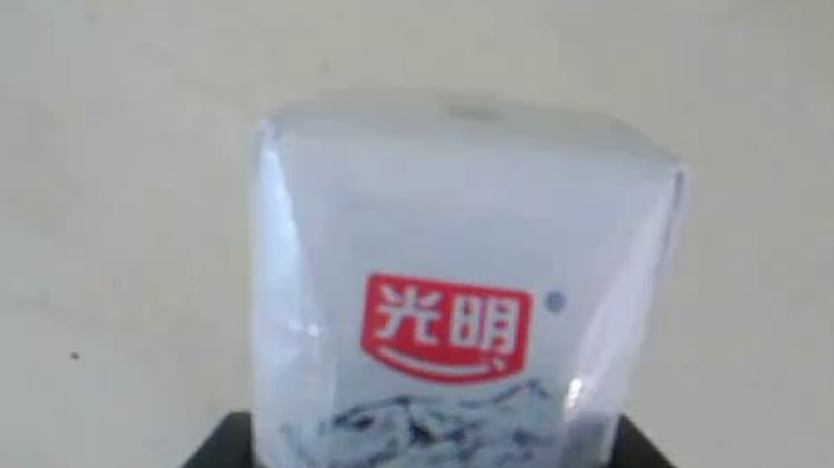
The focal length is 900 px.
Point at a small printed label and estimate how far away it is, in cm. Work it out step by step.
Pixel: (445, 331)
Edges: (364, 322), (525, 341)
Size in pixels = sqrt((525 - 364)^2 + (341 - 322)^2) = 162 px
Physical size ≈ 1.6 cm
Distance = focal length * physical size / size in pixels = 900 * 1.6 / 162 = 8.9 cm
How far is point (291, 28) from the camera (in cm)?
18.0
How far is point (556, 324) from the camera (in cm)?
9.0
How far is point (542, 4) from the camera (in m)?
0.179
